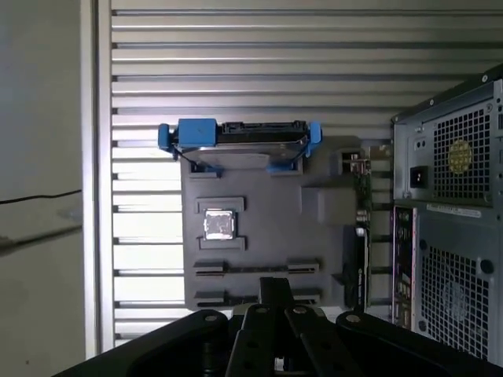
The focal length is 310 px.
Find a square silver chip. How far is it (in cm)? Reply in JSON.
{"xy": [218, 220], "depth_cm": 36.0}
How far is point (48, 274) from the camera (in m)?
1.191
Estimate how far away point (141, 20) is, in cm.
37.7
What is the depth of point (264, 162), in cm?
31.4
